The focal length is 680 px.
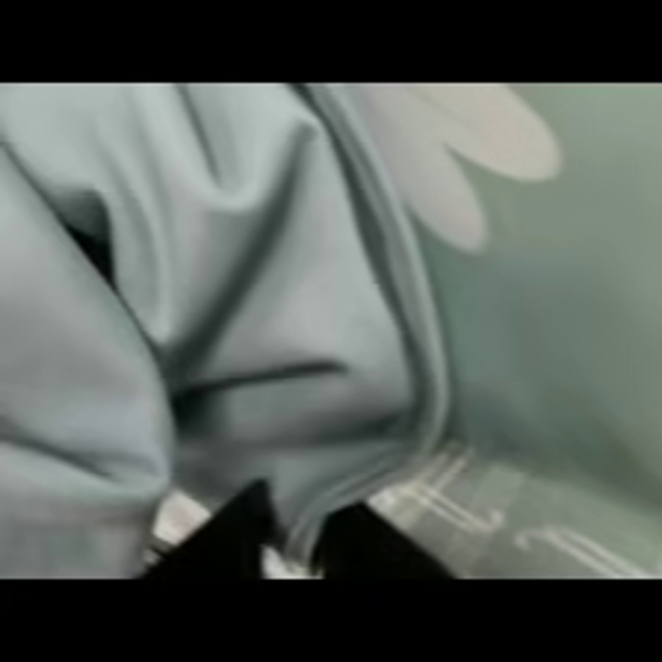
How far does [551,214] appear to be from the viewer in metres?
0.111

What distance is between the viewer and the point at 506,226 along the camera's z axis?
11.4cm

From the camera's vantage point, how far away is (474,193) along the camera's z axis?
0.114 m

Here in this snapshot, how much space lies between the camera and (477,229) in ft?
0.380

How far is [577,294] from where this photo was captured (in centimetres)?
11.3
